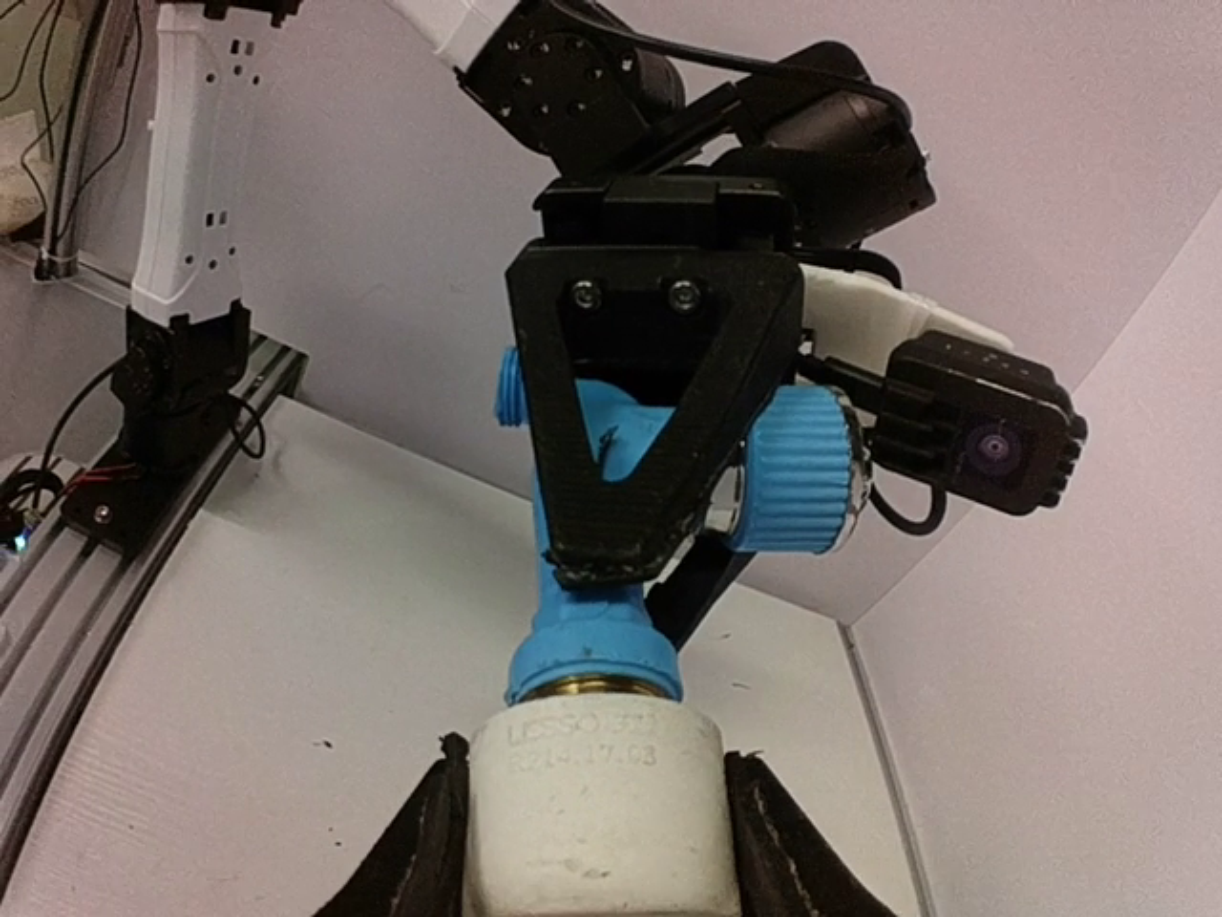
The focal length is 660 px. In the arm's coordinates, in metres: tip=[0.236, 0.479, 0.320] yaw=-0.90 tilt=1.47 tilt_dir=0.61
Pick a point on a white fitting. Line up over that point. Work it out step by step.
White fitting: pixel (600, 810)
Spot straight below the gripper: (611, 789)
Offset right in the picture ≈ -0.013 m
Offset up in the picture ≈ -0.015 m
Picture right, in the arm's axes = (cos(yaw), sin(yaw)) = (cos(-0.90), sin(-0.90)) = (0.622, -0.783)
Picture up, in the arm's axes = (-sin(yaw), cos(yaw)) = (0.783, 0.622)
Move = offset right · picture right + offset up · picture up = -0.013 · (0.622, -0.783) + (-0.015) · (0.783, 0.622) = (-0.020, 0.001) m
Target = tip + move = (0.236, 0.479) + (-0.020, 0.001) = (0.216, 0.480) m
Distance to move = √((-0.020)² + 0.001²) = 0.02002 m
Lined up before moving (within 0.02 m)? 0.02002 ≥ 0.02, so no
